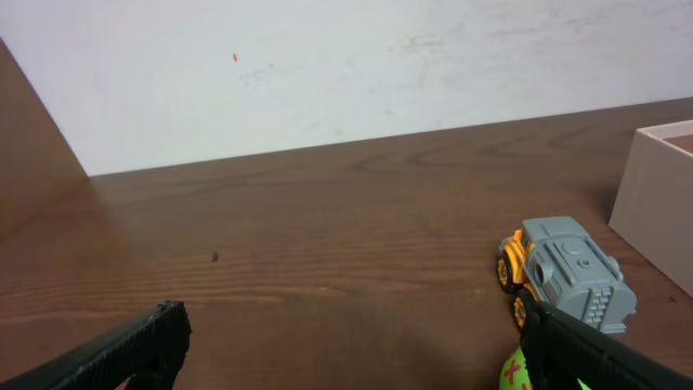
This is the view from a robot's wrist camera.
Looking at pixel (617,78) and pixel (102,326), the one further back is pixel (617,78).
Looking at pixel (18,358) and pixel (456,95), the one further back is pixel (456,95).
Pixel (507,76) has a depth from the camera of 0.542 meters.
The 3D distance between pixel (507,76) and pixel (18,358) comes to 0.675 meters.
